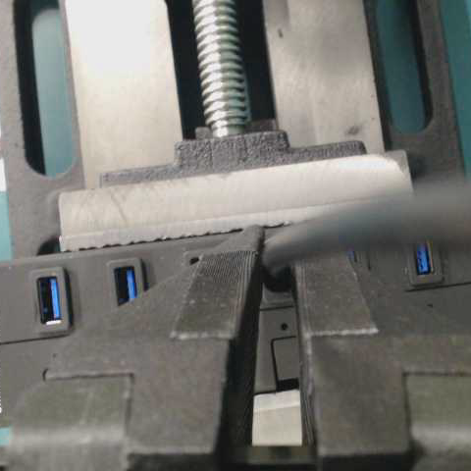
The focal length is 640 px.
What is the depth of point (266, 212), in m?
0.176
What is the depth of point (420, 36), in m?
0.229
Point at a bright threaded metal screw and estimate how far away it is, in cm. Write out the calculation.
Location: (223, 76)
Edges: (199, 69), (243, 64)
Size in pixels = sqrt((243 - 199)^2 + (69 - 64)^2) = 44 px
Physical size ≈ 1.3 cm
Depth = focal length * physical size / size in pixels = 640 * 1.3 / 44 = 18.9 cm
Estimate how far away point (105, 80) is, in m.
0.198
